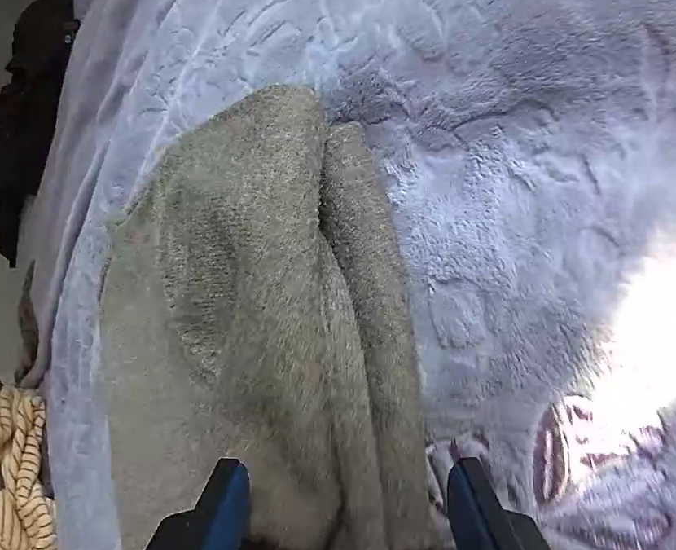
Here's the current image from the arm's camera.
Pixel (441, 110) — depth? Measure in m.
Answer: 0.158 m
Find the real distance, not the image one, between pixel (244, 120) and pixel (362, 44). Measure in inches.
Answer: 2.2 in
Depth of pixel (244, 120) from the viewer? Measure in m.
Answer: 0.184 m
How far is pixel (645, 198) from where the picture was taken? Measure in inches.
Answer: 4.2 in
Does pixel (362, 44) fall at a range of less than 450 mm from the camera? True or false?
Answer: True
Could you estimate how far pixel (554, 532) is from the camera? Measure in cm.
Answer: 11.5 cm
